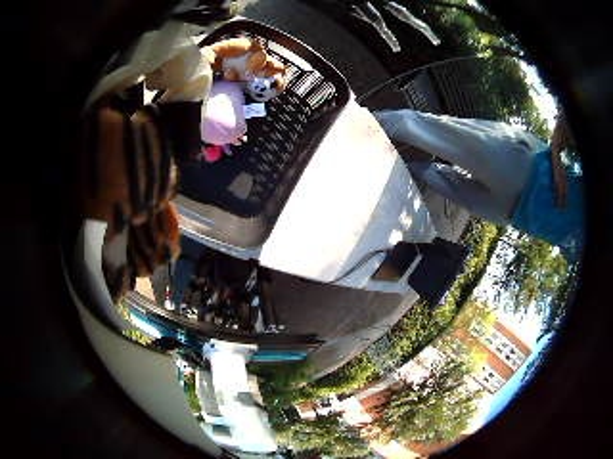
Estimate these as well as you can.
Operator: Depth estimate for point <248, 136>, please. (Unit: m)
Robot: 0.281
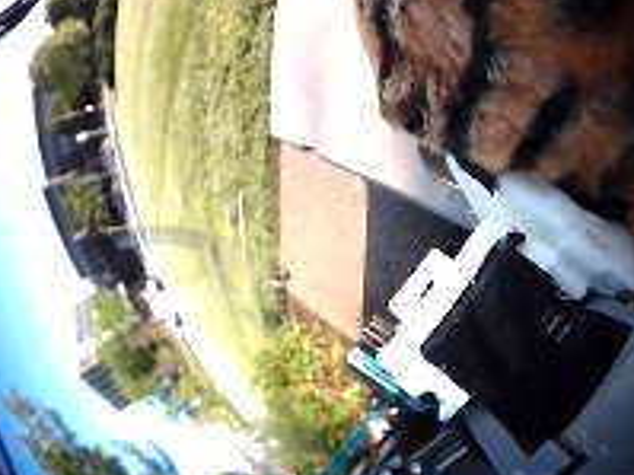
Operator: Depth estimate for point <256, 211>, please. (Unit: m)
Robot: 1.909
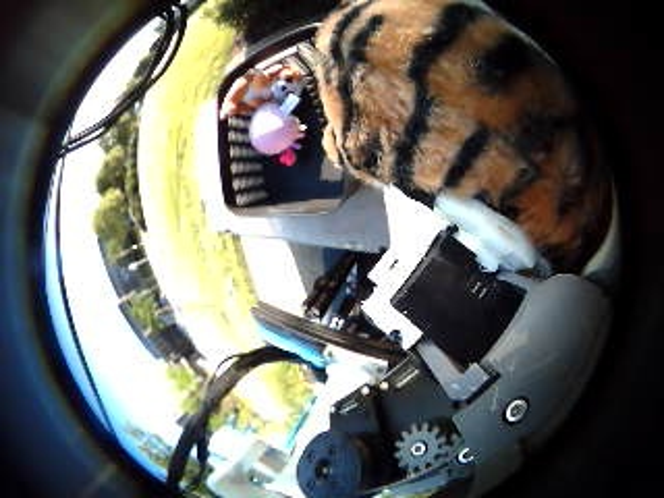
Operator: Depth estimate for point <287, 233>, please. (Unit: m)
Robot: 0.473
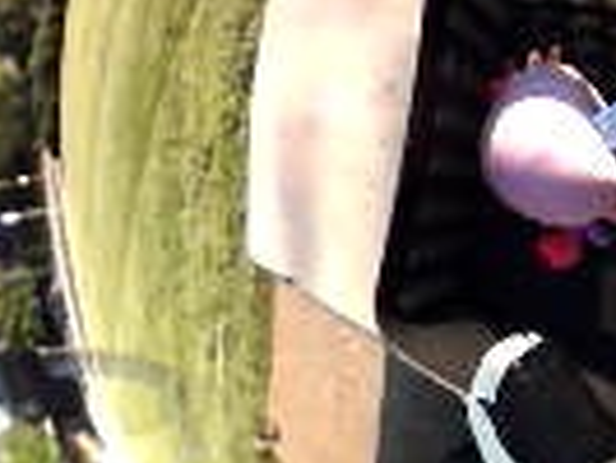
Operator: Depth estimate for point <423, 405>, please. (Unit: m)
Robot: 1.044
